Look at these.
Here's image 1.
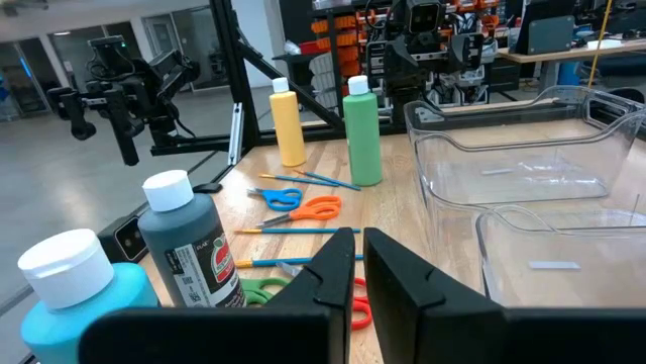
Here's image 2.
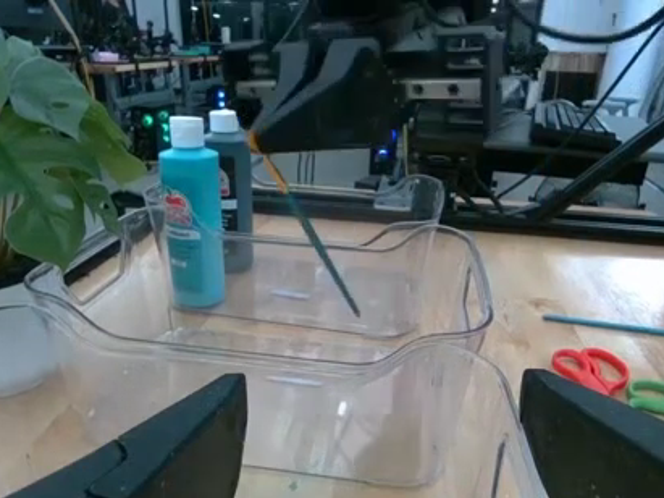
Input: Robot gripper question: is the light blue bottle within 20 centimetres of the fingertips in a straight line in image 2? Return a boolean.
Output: false
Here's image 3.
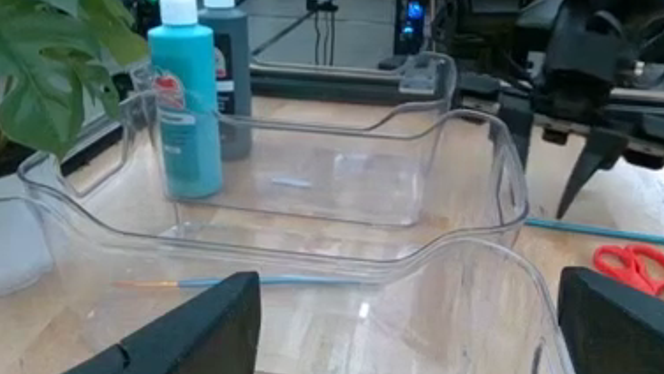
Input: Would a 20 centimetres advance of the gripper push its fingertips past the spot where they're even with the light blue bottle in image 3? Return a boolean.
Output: false
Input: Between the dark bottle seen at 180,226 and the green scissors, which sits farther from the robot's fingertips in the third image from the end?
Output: the green scissors
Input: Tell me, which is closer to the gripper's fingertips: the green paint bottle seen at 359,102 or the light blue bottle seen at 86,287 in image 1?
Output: the light blue bottle
